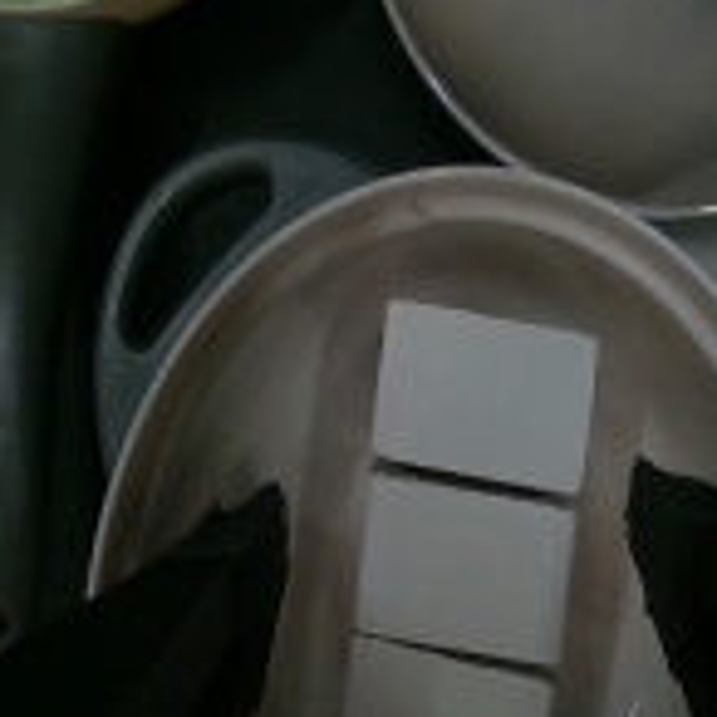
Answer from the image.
**From where this photo was taken, how far away is the spot at <444, 76> in centimetres?**
~15cm

**If I'm looking through this camera, how far away is the spot at <557, 228> in centimetres?**
~13cm

**How far away from the viewer does the spot at <689, 95> sit in centimetres?**
~14cm

**How much greater is the camera distance to the spot at <375, 66> than to the spot at <616, 85> in centimetres?**
~4cm

**I need the actual distance from the spot at <616, 85> to the spot at <483, 513>, not the on-screen one. I need it in centimetres.**
~6cm

